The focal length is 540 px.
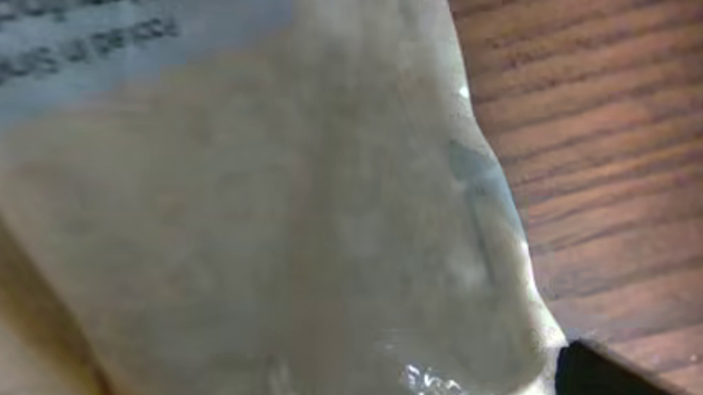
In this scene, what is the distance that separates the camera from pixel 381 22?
100 mm

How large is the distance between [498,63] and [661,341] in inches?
2.98

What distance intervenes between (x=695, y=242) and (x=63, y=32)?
0.14m

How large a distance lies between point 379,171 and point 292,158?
1.7 centimetres

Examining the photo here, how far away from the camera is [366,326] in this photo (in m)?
0.11

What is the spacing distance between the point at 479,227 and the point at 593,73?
39 mm

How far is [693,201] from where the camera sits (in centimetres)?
12.5

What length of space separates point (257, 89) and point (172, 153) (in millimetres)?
20

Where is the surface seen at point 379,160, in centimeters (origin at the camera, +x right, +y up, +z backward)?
(0.5, 0.7, -10.4)

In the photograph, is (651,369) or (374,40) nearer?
(374,40)

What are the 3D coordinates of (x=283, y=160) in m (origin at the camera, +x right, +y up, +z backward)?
(-0.013, 0.007, -0.101)

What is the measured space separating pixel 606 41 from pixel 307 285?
3.08 inches

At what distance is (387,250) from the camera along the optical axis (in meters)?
0.11

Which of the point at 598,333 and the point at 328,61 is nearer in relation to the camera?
the point at 328,61

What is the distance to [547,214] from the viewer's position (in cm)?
11.7

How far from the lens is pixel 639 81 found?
116 millimetres

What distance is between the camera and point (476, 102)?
0.11 m

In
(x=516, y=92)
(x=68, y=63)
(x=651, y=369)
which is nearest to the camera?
(x=68, y=63)

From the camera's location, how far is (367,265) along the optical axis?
10.7 centimetres

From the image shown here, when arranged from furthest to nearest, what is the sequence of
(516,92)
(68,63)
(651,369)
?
(651,369) → (516,92) → (68,63)

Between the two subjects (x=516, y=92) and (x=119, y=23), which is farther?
(x=516, y=92)

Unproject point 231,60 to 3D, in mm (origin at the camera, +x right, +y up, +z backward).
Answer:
(-22, 25, -96)

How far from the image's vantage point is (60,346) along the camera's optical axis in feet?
0.32
